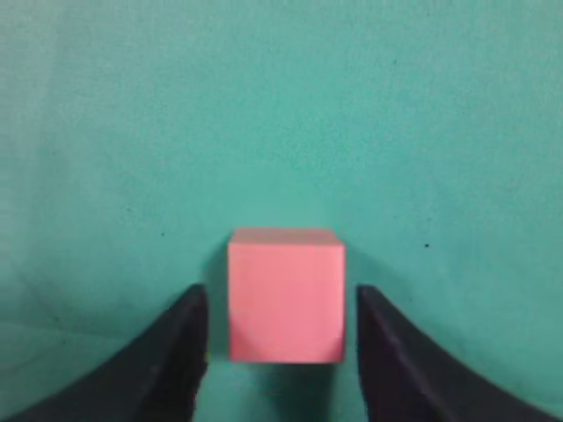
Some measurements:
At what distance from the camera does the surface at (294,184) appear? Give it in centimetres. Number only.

14.6

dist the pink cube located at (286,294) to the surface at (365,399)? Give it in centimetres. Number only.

3.2

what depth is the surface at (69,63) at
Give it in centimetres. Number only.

14.3

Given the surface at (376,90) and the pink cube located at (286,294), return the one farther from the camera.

surface at (376,90)

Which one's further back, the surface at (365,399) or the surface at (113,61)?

surface at (113,61)

